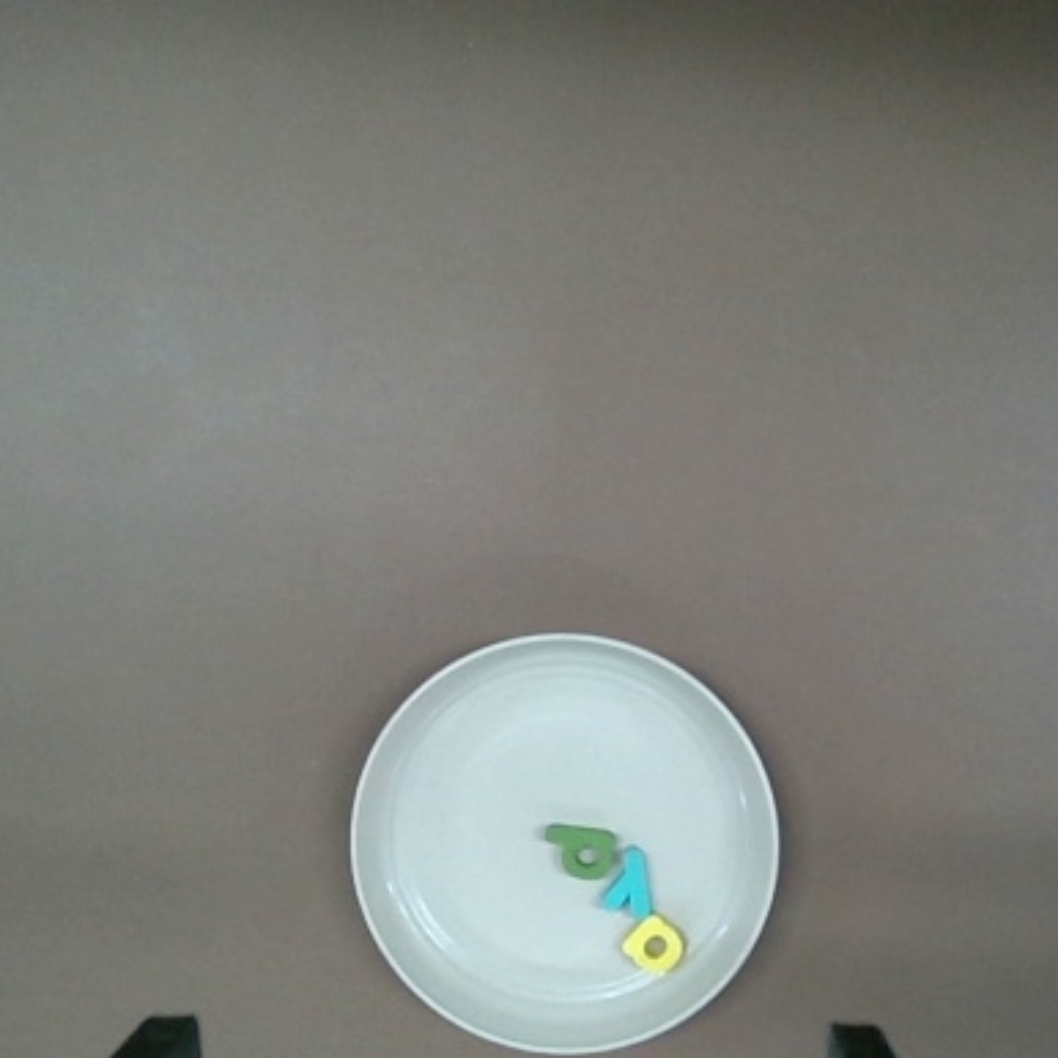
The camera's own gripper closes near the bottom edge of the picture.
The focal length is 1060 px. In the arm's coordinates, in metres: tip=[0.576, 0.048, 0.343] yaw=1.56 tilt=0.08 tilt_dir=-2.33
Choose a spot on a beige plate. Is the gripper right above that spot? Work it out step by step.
Beige plate: pixel (437, 826)
Going straight down, the gripper lands at: (608, 746)
Gap right in the image: about -0.083 m
Gap up in the image: about -0.038 m
Image right, in the arm's axes = (cos(yaw), sin(yaw)) = (cos(1.56), sin(1.56)) = (0.011, 1.000)
Image up, in the arm's axes = (-sin(yaw), cos(yaw)) = (-1.000, 0.011)
Move = gap right * image right + gap up * image up = -0.083 * (0.011, 1.000) + (-0.038) * (-1.000, 0.011) = (0.037, -0.083) m
Goal = tip + move = (0.576, 0.048) + (0.037, -0.083) = (0.613, -0.035) m
Distance to move = sqrt(0.037^2 + (-0.083)^2) = 0.091 m
Lined up (within 0.02 m)? 0.091 >= 0.02, so no
